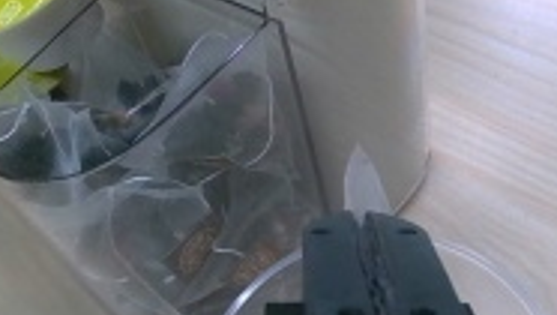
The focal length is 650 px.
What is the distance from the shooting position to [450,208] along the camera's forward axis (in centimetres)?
26.2

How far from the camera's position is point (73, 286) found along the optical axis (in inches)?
10.96

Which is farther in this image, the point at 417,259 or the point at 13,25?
the point at 13,25

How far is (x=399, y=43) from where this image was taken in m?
0.21

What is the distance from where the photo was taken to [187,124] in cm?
17.6

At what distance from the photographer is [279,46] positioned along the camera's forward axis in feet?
0.58

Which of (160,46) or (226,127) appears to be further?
(160,46)

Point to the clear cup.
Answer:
(528, 304)

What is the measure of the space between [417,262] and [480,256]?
0.16m

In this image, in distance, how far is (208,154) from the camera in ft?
0.59

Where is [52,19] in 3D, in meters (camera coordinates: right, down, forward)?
(-0.073, -0.044, 0.220)

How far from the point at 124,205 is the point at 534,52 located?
0.728 ft

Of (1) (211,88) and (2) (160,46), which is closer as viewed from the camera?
(1) (211,88)

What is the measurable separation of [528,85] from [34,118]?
21.4cm

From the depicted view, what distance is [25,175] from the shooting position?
202 millimetres

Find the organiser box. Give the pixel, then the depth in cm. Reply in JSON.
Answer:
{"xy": [348, 4], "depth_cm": 18.5}

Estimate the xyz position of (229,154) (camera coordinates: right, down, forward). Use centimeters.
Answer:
(-1.4, 0.0, 18.4)

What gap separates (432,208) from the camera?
26.4 cm

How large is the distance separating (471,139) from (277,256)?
0.396ft

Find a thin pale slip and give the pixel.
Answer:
(360,187)
